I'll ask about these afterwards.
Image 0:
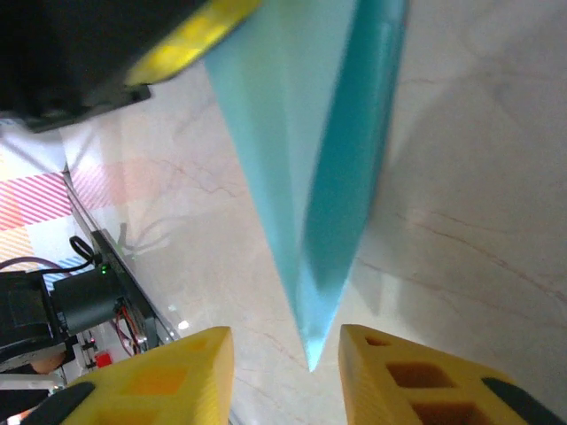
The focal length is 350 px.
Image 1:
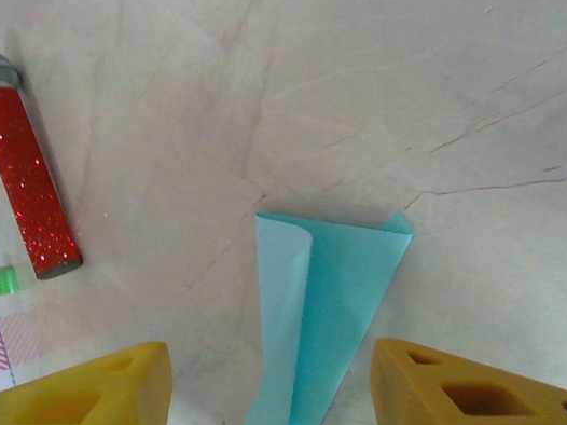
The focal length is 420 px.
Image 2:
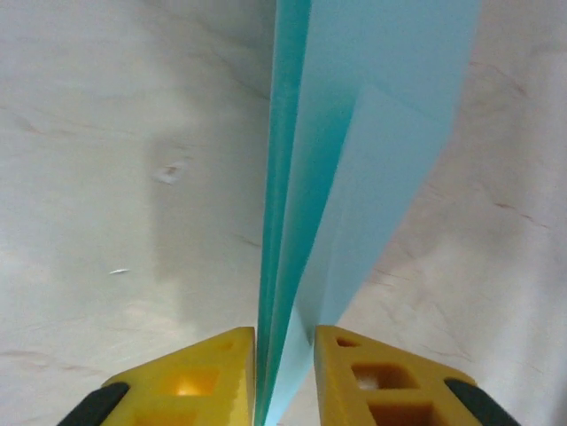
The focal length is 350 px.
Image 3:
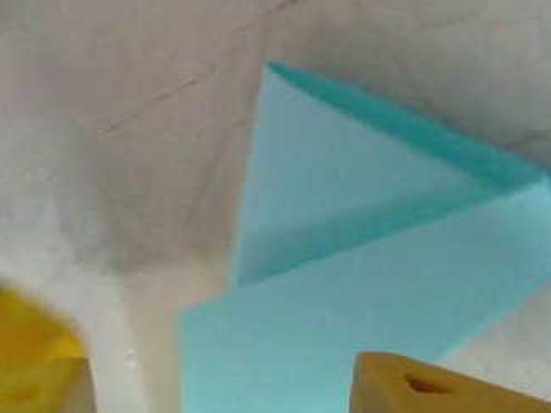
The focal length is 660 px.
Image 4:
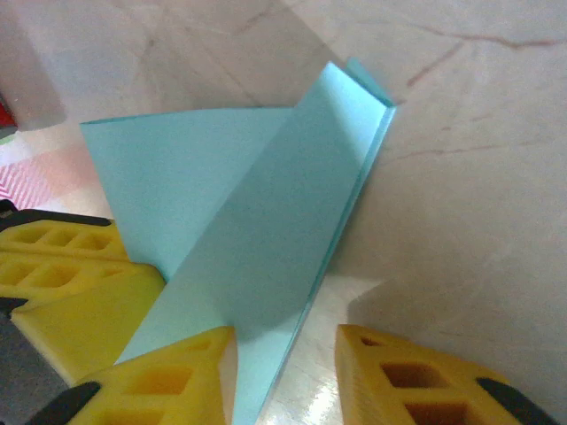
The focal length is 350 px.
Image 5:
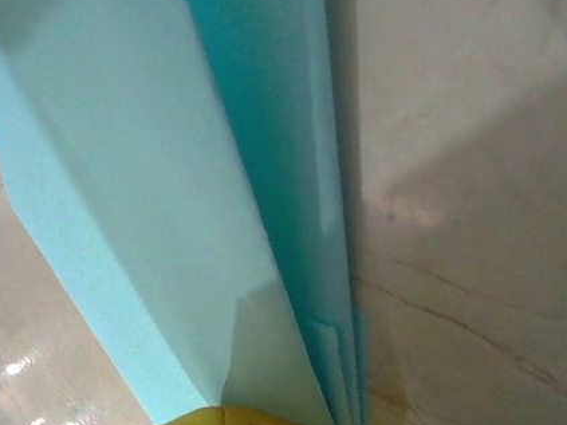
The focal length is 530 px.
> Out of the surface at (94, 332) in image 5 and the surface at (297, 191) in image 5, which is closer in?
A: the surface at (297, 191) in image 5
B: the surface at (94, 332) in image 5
A
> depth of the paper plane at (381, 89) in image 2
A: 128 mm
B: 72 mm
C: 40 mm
A
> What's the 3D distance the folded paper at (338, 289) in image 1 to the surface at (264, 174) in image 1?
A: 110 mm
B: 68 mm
B
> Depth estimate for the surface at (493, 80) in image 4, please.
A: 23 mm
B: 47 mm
B
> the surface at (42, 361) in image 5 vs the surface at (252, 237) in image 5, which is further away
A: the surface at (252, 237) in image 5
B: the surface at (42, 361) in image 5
B
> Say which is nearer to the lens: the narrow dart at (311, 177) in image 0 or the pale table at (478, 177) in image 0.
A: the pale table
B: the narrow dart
A
